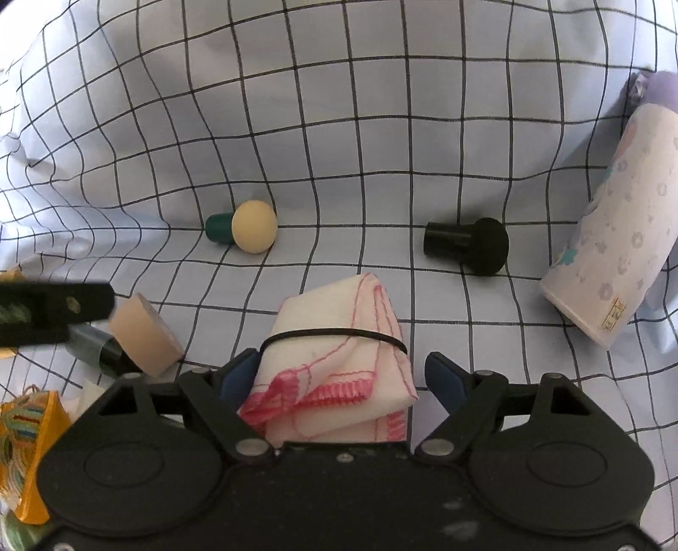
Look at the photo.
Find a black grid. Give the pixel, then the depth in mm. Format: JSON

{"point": [339, 127], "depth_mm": 158}

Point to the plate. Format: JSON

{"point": null}

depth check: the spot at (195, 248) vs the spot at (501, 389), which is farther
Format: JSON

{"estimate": "spot at (195, 248)"}

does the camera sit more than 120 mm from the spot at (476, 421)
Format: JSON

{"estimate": false}

